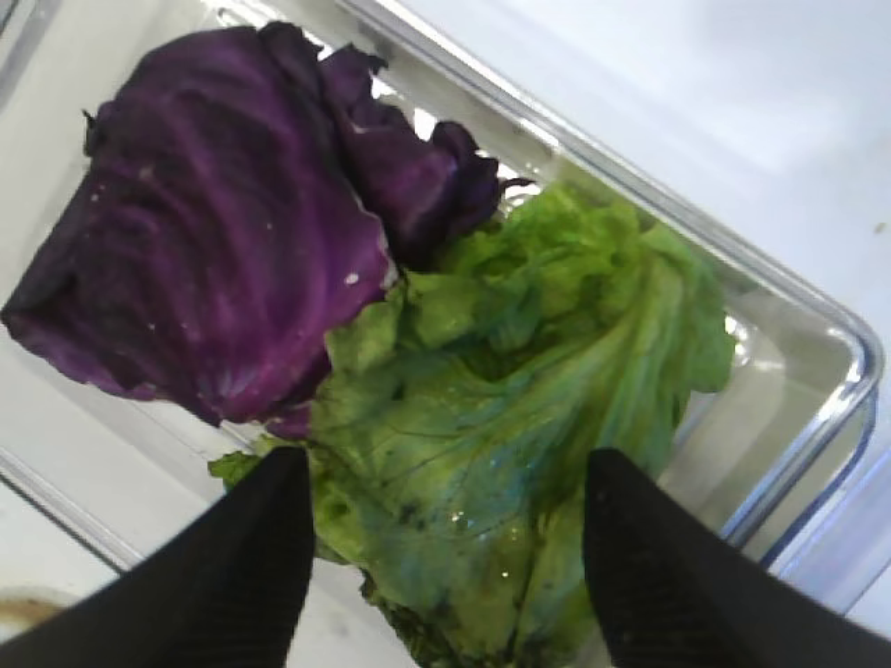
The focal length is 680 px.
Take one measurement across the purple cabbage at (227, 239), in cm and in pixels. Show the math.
Physical size ~ 12.0 cm
Endpoints: (100, 387), (381, 62)
Size in the image = sqrt((381 - 100)**2 + (387 - 62)**2) = 430 px
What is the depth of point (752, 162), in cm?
17.8
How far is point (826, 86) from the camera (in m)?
0.17
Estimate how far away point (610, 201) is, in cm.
15.5
